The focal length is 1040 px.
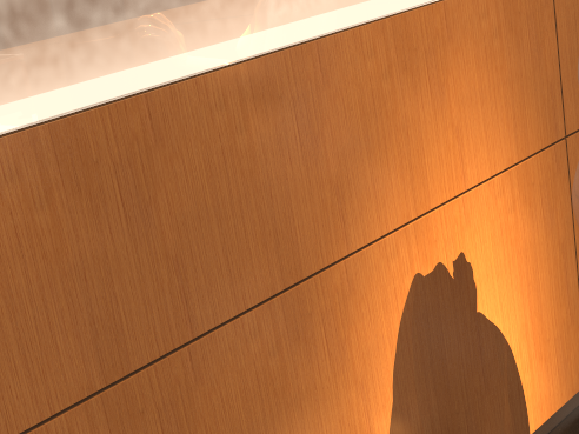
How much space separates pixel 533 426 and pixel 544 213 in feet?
2.12

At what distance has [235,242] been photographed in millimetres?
2178

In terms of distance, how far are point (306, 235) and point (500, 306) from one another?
34.4 inches

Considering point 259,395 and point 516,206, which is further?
point 516,206

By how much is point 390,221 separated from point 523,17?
0.80 m

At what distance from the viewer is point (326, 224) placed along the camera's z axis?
2385 millimetres

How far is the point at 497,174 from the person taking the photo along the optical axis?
2909mm

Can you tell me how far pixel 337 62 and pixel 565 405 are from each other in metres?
1.64

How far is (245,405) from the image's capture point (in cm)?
224

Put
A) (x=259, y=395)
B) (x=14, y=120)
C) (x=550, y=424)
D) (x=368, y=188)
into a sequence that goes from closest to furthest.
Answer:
1. (x=14, y=120)
2. (x=259, y=395)
3. (x=368, y=188)
4. (x=550, y=424)

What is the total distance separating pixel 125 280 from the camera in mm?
1972

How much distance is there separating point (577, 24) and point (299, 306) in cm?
141

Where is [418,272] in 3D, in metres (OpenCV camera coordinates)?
(0.33, 0.14, 2.66)

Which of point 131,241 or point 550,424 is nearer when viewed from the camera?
point 131,241

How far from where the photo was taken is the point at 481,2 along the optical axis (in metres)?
2.77

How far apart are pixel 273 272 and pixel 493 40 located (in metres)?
1.01

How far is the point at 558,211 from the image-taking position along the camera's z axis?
3169 millimetres

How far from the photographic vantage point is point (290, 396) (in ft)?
7.69

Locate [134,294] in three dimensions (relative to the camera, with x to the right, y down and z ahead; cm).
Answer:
(-29, 15, 199)

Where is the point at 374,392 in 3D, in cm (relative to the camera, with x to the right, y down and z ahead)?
(21, 43, 257)

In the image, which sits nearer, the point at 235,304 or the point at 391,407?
the point at 235,304

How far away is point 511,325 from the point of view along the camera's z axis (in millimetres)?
3022

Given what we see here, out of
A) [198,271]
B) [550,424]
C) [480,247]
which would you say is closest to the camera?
[198,271]
